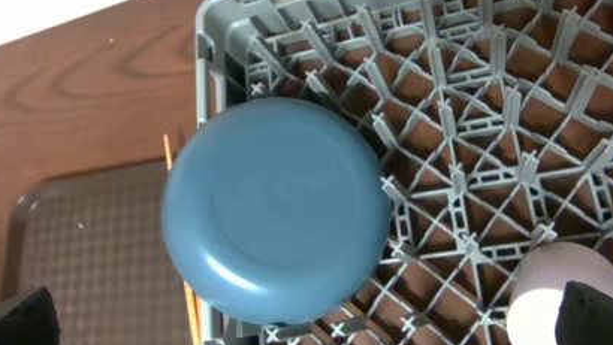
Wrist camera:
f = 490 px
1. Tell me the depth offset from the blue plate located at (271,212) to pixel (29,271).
213 millimeters
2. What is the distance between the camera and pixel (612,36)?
411 millimeters
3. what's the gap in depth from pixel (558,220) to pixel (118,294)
141 millimeters
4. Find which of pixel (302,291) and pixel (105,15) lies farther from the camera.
pixel (105,15)
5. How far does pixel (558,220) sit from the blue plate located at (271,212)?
237 millimeters
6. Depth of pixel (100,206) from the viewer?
580 millimeters
